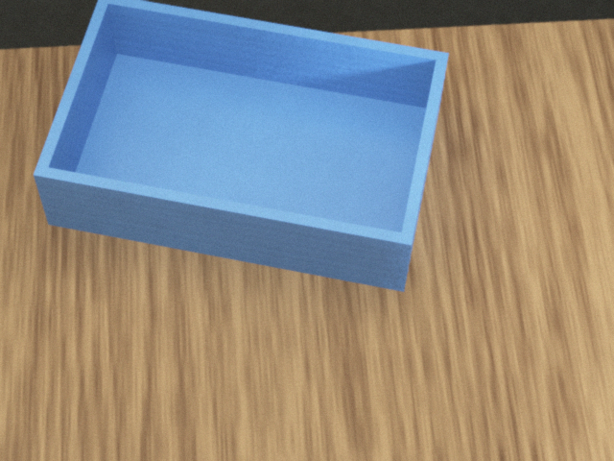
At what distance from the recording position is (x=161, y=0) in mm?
608

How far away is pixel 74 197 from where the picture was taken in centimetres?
42.9

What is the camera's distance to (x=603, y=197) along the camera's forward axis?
0.456 meters

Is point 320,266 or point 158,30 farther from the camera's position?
point 158,30

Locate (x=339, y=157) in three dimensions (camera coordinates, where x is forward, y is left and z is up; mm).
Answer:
(460, -11, 25)

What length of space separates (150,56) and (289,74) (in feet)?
0.167

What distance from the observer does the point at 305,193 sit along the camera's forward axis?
452 millimetres

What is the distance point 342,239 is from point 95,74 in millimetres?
109

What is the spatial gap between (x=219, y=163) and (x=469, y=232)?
3.47 inches

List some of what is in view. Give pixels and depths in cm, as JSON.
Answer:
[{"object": "tray", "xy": [245, 141], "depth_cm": 46.3}]

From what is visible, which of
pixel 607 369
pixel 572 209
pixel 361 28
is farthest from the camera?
pixel 361 28

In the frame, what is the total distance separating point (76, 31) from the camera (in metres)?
0.622

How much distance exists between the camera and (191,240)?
1.434ft

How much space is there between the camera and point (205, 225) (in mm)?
426

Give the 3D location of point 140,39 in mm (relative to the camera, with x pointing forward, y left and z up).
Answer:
(471, 59, 67)

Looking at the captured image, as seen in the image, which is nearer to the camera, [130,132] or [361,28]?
[130,132]

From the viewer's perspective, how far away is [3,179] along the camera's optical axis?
45.7 centimetres

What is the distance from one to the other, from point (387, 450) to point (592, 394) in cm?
6.8
